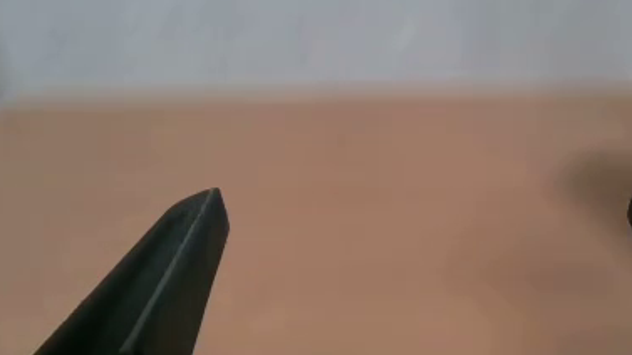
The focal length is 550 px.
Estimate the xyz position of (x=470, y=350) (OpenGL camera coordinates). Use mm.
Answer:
(115, -129, -381)

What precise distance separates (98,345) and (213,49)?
2.643 feet

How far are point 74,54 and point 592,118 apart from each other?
0.76 meters

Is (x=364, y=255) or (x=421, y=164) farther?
(x=421, y=164)

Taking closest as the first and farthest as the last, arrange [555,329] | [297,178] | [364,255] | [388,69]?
1. [555,329]
2. [364,255]
3. [297,178]
4. [388,69]

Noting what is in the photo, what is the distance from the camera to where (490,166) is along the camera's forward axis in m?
0.61

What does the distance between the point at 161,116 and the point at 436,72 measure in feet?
1.35

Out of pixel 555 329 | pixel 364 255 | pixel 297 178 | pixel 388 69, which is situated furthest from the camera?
pixel 388 69

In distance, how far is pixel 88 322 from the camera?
8.8cm

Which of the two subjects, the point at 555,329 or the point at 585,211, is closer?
the point at 555,329

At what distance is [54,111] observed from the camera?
82.6 centimetres

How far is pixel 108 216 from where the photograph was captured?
0.58 m

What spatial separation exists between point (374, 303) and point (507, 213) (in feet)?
0.61

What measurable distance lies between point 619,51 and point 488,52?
0.21 meters

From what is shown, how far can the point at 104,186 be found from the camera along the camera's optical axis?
63.2 cm

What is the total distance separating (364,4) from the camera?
797mm

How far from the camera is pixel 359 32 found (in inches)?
32.26

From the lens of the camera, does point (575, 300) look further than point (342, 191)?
No

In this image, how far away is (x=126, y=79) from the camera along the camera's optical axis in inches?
35.00

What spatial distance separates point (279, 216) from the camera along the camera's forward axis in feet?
1.81

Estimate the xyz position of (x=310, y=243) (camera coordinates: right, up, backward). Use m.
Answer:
(-0.004, -0.062, -0.511)

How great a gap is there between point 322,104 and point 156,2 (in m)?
0.28

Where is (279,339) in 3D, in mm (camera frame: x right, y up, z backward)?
(-28, -123, -410)
